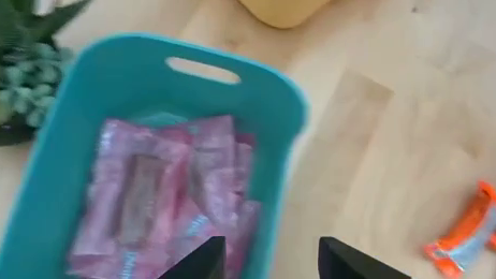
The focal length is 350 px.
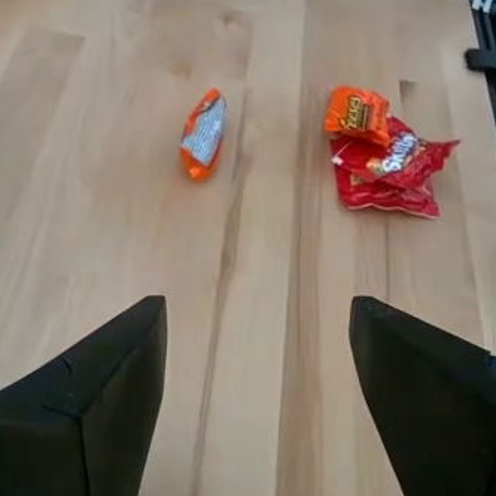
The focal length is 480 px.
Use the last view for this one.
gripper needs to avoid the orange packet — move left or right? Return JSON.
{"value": "left"}
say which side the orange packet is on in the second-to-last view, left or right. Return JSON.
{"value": "right"}
